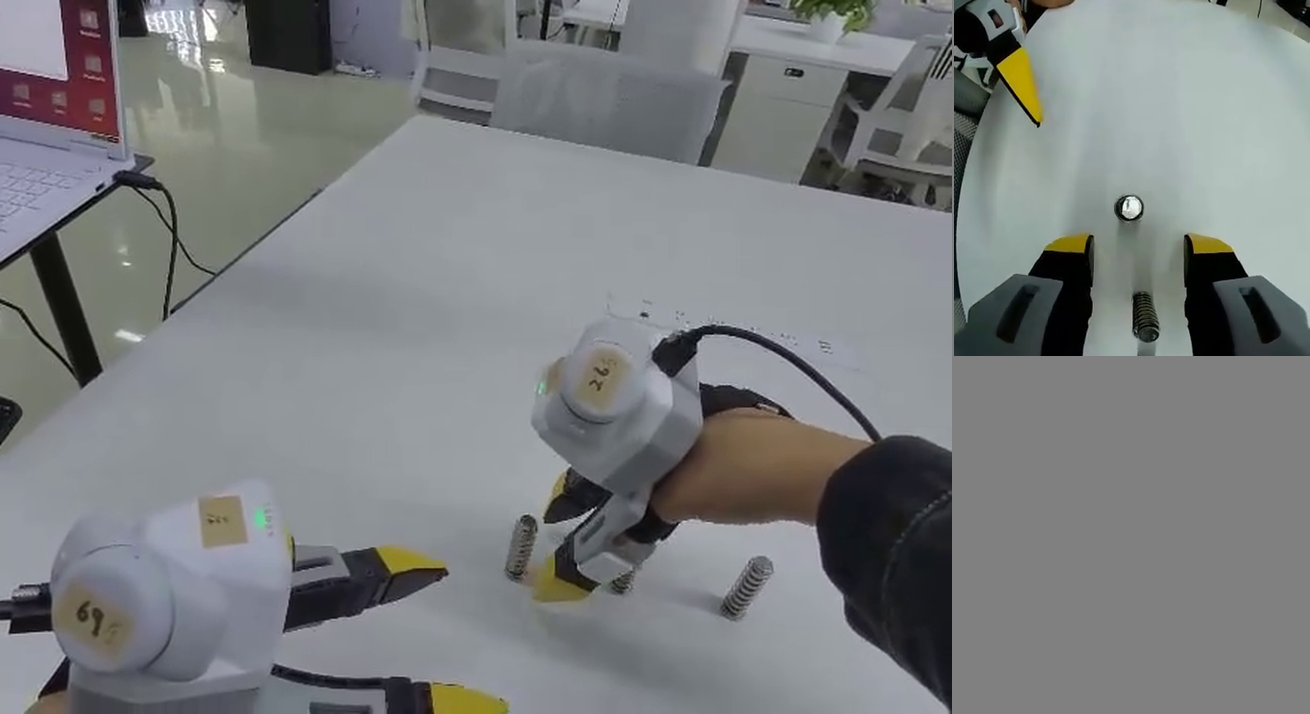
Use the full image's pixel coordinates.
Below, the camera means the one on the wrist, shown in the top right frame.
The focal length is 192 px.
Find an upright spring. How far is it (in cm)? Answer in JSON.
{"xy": [1129, 207], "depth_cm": 13.5}
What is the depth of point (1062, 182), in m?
0.155
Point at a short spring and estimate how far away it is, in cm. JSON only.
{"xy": [1145, 317], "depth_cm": 8.1}
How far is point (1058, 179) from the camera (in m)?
0.156
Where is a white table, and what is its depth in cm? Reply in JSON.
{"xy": [1214, 103], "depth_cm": 18.9}
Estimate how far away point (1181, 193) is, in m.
0.153
